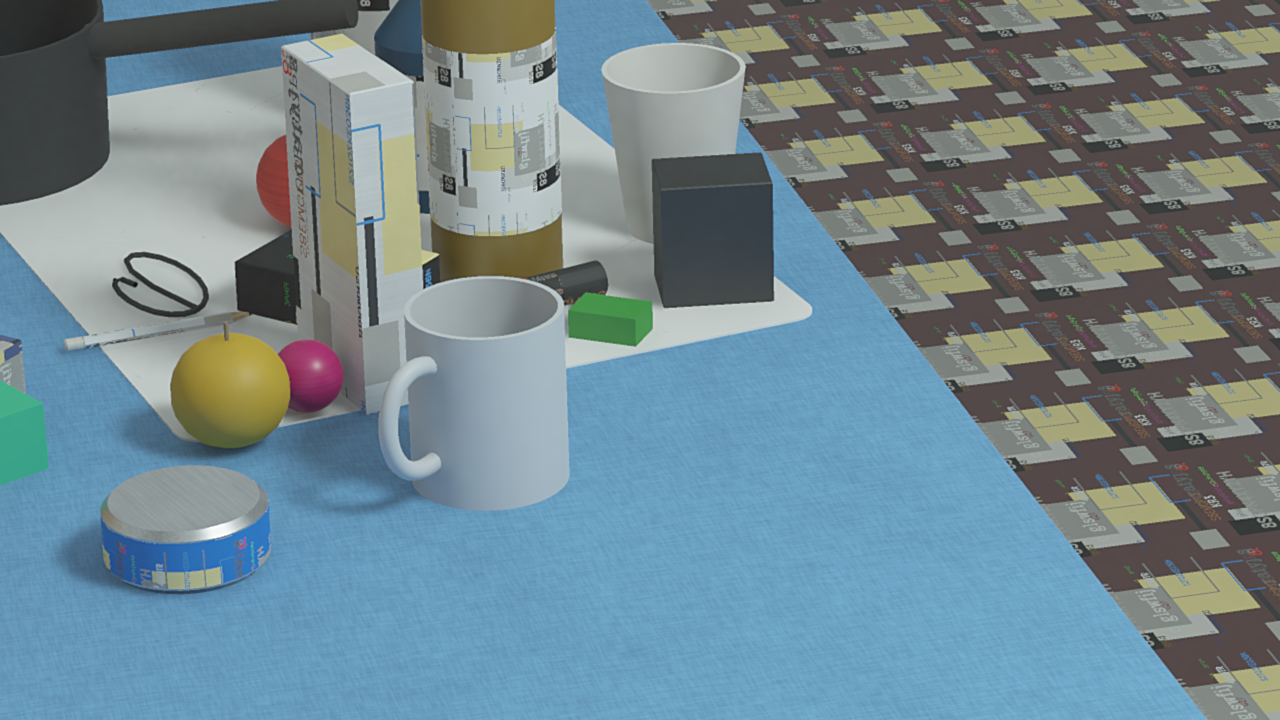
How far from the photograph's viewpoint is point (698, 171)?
260.9 cm

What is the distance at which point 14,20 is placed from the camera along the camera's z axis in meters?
2.901

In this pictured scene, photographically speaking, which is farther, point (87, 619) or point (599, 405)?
point (599, 405)

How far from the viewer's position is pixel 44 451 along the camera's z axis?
2.438 metres

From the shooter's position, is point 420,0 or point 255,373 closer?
point 255,373

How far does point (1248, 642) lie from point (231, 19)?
60.16 inches

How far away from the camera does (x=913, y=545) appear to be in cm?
233.6

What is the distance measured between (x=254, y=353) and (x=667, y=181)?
0.948 feet

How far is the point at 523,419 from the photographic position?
2368mm

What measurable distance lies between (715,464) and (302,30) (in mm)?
477

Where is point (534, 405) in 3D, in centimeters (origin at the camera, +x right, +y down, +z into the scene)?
(-5.4, 2.3, 236.9)

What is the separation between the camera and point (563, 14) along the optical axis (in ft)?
10.093

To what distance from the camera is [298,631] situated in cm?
226.5

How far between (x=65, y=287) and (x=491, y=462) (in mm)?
400

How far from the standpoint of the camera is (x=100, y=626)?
7.462 feet

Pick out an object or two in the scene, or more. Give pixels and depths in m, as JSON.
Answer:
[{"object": "can", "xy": [185, 529], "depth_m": 2.292}, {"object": "mug", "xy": [481, 394], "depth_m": 2.357}]

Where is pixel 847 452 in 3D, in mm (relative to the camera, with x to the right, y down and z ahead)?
(110, 49, 2439)

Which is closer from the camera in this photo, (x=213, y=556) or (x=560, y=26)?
(x=213, y=556)
